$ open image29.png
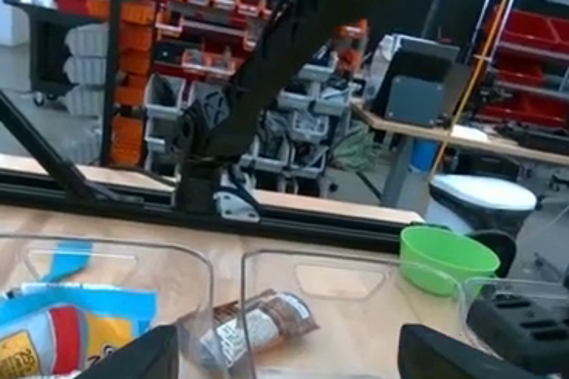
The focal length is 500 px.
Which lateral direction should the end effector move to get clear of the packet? Right.
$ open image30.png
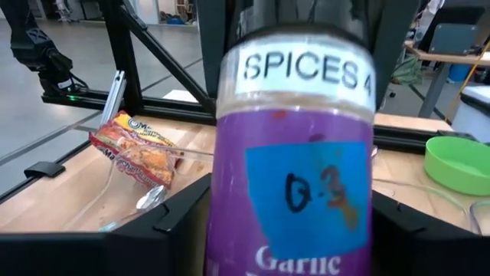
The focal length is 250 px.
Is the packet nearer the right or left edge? Left.
